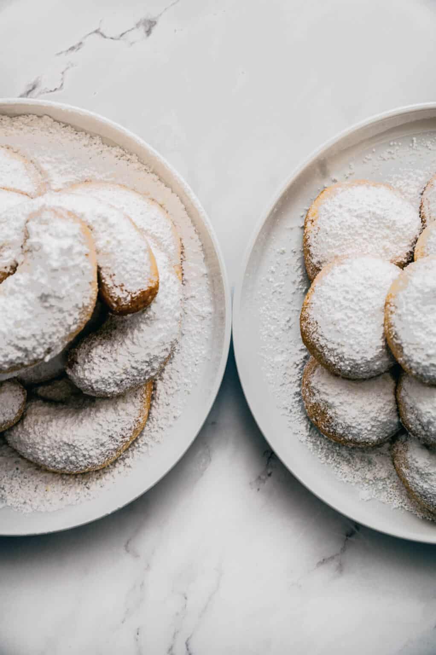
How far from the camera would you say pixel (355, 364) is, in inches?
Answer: 13.7 in or so.
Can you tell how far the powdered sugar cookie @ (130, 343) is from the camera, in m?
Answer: 0.341 m.
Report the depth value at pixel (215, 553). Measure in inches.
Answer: About 16.5 in.
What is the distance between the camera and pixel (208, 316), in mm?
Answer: The depth is 389 mm.
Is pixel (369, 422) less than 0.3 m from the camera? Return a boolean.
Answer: false
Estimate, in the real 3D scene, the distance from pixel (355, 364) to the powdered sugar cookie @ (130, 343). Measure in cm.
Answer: Around 10.3 cm.
